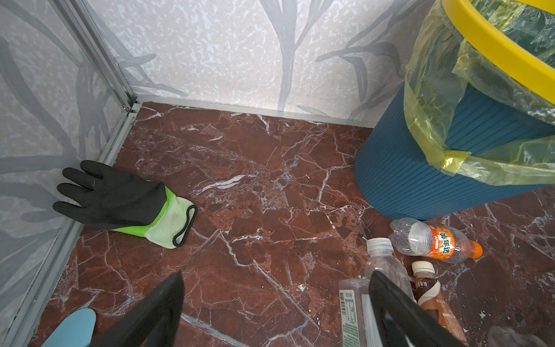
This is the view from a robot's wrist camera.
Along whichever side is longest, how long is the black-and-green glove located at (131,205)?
23.6cm.
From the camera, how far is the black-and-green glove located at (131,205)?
33.9cm.
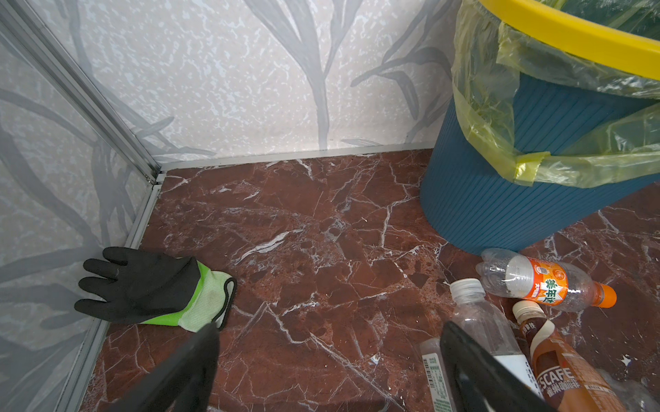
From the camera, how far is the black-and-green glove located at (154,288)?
34.3cm.
